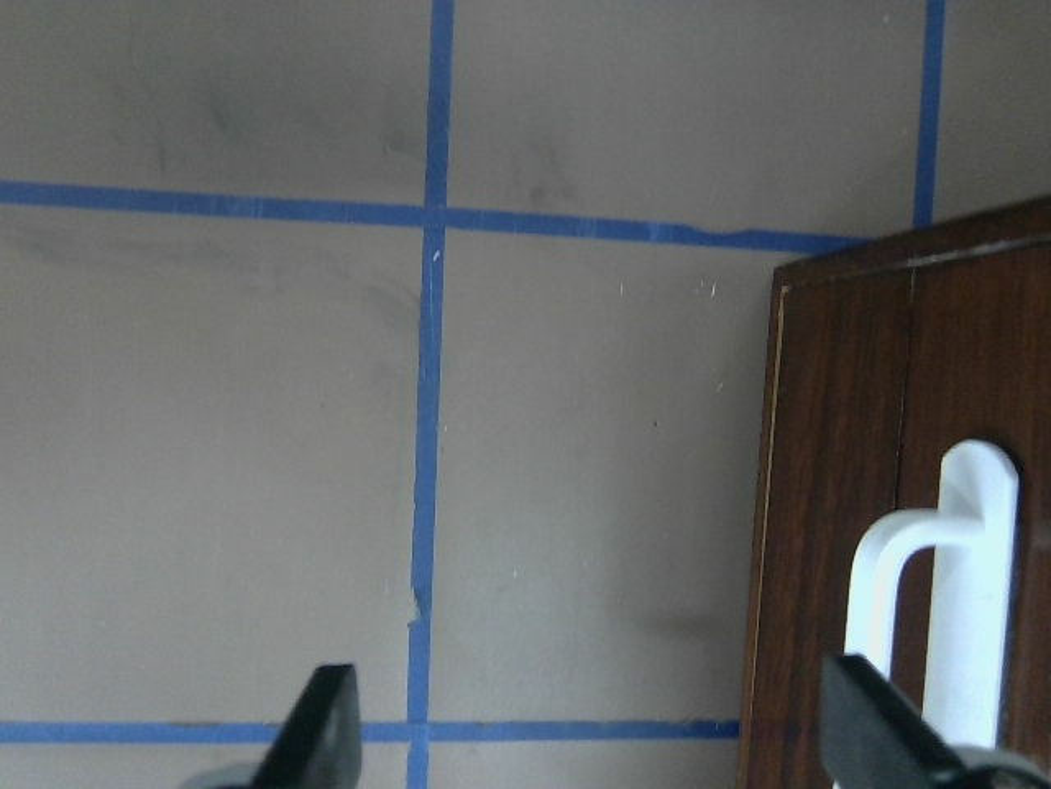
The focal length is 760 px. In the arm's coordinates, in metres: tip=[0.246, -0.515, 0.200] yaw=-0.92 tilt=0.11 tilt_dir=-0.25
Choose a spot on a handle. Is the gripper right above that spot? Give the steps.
Handle: pixel (969, 533)
Where the gripper would land: (520, 507)
Offset right in the image: about 0.114 m
Offset up in the image: about 0.018 m, after correcting for the viewing angle (in raw pixels, the point is below the landing spot)
Image right, in the arm's axes = (cos(yaw), sin(yaw)) = (cos(-0.92), sin(-0.92)) = (0.606, -0.796)
Image up, in the arm's axes = (-sin(yaw), cos(yaw)) = (0.796, 0.606)
Move = offset right * image right + offset up * image up = 0.114 * (0.606, -0.796) + 0.018 * (0.796, 0.606) = (0.083, -0.080) m
Target = tip + move = (0.246, -0.515) + (0.083, -0.080) = (0.329, -0.595) m
Distance to move = sqrt(0.083^2 + (-0.080)^2) = 0.115 m
Lined up (within 0.02 m)? 0.115 >= 0.02, so no
